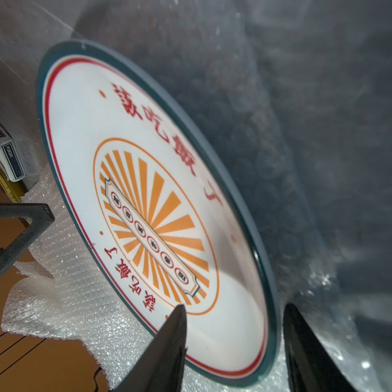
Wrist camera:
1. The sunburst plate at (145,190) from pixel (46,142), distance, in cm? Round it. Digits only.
9
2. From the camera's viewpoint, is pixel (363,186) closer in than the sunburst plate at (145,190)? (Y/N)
Y.
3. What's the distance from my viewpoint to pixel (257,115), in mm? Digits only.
71
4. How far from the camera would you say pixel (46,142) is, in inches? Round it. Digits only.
7
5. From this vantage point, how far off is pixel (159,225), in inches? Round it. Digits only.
5
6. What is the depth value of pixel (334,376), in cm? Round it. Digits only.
5
